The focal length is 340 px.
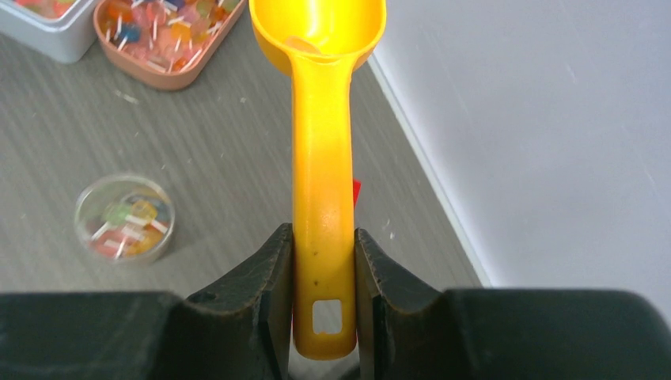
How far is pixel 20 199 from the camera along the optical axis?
30.3cm

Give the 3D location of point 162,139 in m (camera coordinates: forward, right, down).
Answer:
(0.367, -0.182, -0.059)

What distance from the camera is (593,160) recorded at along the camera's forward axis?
1.203 feet

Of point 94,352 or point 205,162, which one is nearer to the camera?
point 94,352

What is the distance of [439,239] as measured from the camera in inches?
19.93

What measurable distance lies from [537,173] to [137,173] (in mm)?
461

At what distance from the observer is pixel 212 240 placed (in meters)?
0.367

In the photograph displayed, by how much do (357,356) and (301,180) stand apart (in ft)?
1.153

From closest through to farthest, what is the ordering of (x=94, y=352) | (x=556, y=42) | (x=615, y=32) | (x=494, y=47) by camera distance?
1. (x=94, y=352)
2. (x=615, y=32)
3. (x=556, y=42)
4. (x=494, y=47)

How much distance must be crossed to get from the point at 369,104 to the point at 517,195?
0.784 ft

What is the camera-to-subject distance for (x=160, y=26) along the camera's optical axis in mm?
376

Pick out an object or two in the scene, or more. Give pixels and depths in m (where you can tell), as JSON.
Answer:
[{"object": "yellow scoop", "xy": [322, 158], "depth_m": 0.125}, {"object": "orange tray", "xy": [170, 40], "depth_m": 0.383}, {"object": "small clear jar", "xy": [124, 219]}]

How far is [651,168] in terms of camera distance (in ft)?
1.087

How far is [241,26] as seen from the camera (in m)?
0.440

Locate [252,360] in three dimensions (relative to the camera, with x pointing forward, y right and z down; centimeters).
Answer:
(6.4, -1.5, 3.1)

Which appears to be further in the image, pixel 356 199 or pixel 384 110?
pixel 384 110

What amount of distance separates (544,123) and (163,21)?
1.462ft

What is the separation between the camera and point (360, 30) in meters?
0.154
